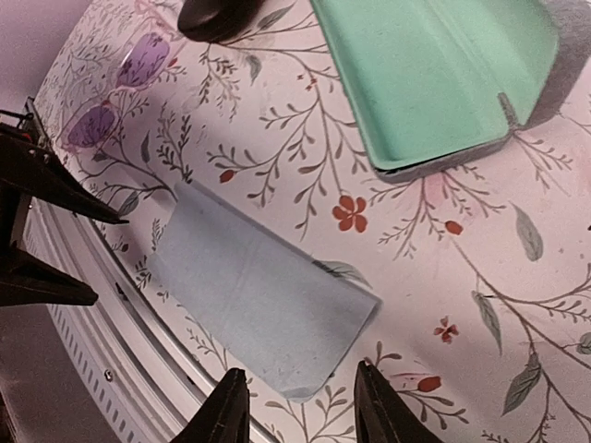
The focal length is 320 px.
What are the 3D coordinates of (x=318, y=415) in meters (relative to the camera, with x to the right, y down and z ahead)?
(0.010, 0.097, 0.135)

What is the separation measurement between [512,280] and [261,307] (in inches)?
4.73

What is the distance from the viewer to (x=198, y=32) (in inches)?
7.43

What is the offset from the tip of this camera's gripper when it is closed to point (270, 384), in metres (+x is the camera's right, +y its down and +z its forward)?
(-0.015, 0.033, 0.055)

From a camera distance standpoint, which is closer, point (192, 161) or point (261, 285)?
point (261, 285)

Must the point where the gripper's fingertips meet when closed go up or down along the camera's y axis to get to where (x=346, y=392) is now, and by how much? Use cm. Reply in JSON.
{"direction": "down", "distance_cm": 2.9}

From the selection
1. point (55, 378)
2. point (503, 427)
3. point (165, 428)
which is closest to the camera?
point (503, 427)

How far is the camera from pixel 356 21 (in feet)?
0.523

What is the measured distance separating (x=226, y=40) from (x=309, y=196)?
14.4 centimetres

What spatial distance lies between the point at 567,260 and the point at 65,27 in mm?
784

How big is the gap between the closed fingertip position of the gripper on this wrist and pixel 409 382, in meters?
0.060

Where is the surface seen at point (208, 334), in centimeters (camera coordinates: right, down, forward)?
(-5.1, 6.6, 16.9)

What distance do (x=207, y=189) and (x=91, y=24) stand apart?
1.443ft

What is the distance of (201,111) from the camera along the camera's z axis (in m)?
0.200

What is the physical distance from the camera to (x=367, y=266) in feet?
0.457

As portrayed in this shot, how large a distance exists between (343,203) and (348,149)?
2.7cm

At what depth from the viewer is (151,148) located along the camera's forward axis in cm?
21.7

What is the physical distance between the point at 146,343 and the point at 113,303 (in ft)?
0.161

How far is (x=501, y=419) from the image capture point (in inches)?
3.93

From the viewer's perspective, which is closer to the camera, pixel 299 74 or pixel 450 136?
pixel 450 136

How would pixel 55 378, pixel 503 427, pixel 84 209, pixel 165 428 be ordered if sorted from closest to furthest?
pixel 503 427, pixel 84 209, pixel 165 428, pixel 55 378

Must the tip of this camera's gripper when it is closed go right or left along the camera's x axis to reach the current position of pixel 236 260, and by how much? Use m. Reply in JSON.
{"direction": "left", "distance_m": 0.034}

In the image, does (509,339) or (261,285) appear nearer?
(509,339)

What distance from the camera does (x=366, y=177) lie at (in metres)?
0.146

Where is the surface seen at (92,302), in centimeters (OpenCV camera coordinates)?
(-12.2, 4.9, 15.7)

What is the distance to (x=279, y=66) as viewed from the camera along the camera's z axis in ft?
0.589

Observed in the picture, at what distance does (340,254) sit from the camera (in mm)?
145
